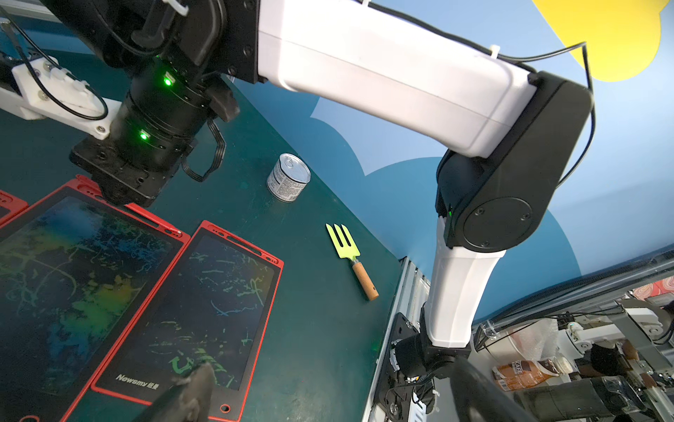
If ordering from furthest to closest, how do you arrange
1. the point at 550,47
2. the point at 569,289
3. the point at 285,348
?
the point at 569,289 > the point at 550,47 > the point at 285,348

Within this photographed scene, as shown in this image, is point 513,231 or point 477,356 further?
point 477,356

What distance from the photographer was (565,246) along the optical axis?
53.9 cm

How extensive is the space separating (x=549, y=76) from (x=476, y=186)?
2.95 inches

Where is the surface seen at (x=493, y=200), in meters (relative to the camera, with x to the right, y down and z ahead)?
(0.126, -0.021, 0.186)

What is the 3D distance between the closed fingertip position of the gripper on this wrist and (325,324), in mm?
318

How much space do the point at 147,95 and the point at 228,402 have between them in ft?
0.951

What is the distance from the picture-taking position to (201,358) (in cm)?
27.1

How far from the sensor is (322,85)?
6.25 inches

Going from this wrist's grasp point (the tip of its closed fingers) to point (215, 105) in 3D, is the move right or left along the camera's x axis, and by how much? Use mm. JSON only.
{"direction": "left", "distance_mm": 92}

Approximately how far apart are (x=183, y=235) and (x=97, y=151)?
0.144 meters

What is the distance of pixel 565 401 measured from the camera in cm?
57.8

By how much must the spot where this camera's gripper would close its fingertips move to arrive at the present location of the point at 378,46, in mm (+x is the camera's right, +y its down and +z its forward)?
(28, -157, 51)

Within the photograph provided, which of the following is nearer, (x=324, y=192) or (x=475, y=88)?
(x=475, y=88)

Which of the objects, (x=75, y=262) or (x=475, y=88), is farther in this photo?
(x=75, y=262)

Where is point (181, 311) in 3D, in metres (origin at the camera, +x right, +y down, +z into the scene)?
(-0.181, 0.091, 0.282)

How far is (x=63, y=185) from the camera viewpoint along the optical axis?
0.278m

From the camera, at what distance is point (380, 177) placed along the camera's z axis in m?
0.607

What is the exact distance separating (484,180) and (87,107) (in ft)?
1.096

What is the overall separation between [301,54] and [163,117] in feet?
0.400

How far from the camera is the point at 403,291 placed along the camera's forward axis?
0.580m

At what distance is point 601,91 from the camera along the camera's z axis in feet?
1.370

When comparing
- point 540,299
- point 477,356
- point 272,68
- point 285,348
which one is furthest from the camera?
point 477,356

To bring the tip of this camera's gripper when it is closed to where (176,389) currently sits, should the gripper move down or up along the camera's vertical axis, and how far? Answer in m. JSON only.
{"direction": "down", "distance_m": 0.103}

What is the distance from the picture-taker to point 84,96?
0.662ft

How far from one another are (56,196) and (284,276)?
28.8 cm

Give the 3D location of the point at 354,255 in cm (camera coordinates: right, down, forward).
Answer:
(4.7, 5.6, 52.8)
